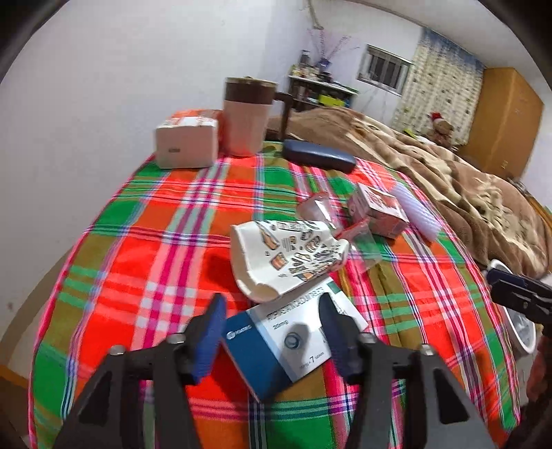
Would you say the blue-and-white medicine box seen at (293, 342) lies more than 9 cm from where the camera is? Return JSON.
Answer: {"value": true}
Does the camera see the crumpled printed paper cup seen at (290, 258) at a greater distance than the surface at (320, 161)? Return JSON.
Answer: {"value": false}
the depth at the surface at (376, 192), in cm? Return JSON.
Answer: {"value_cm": 24.9}
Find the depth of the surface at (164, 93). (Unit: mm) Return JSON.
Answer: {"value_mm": 699}
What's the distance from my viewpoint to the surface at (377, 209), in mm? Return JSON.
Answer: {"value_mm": 218}
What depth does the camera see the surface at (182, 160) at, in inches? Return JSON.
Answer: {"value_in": 10.7}
